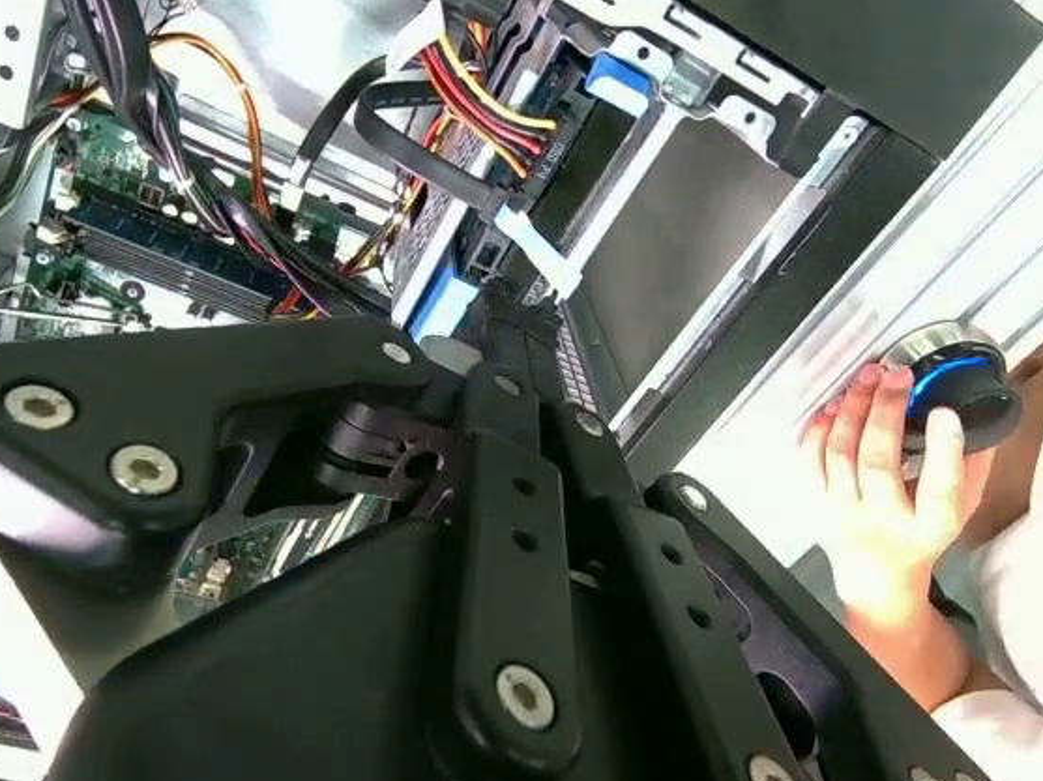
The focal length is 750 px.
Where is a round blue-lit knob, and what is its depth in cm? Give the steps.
Position in the image: (955, 379)
Edge pixels: (937, 323), (968, 452)
Apparent size = sqrt((968 - 937)^2 + (452 - 323)^2) = 133 px
True size: about 7.5 cm
Distance from the camera = focal length * true size / apparent size = 750 * 7.5 / 133 = 42.3 cm
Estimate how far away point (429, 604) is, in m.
0.08
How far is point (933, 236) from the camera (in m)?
0.40
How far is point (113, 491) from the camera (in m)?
0.07
